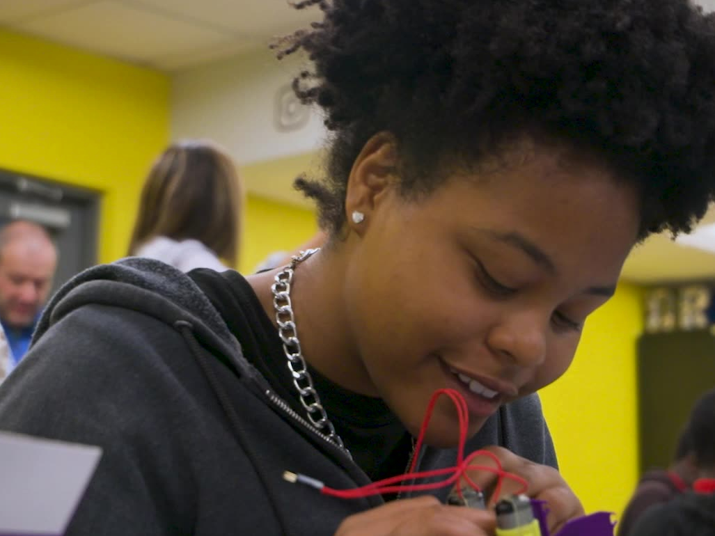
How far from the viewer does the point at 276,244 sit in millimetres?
6026

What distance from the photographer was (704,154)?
1.07 m

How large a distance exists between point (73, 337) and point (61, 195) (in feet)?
14.4

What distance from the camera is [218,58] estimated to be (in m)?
5.48

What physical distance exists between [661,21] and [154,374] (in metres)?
0.50

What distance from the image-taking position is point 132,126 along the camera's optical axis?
553cm

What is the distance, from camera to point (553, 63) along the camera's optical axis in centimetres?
97

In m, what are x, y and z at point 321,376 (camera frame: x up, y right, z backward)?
(-0.10, -0.03, -1.13)

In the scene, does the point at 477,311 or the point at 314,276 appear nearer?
the point at 477,311

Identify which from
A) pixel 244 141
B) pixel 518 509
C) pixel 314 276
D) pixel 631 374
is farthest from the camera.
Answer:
pixel 631 374

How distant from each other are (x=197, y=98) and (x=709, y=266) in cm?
377

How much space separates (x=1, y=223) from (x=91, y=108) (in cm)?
67

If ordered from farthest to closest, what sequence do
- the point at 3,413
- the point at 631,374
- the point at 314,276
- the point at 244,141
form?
1. the point at 631,374
2. the point at 244,141
3. the point at 314,276
4. the point at 3,413

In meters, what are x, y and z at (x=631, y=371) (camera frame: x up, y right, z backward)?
(-0.71, 1.87, -8.31)

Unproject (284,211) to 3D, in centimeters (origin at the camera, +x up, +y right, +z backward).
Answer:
(27, -35, -609)

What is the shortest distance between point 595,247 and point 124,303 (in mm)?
384

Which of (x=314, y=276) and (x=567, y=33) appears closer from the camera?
(x=567, y=33)

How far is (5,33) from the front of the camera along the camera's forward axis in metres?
5.11

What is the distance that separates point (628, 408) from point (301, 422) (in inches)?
296

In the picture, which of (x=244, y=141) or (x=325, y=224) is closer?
(x=325, y=224)

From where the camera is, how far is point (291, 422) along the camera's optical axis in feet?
3.39

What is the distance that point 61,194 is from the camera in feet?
17.1

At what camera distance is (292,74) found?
130 cm
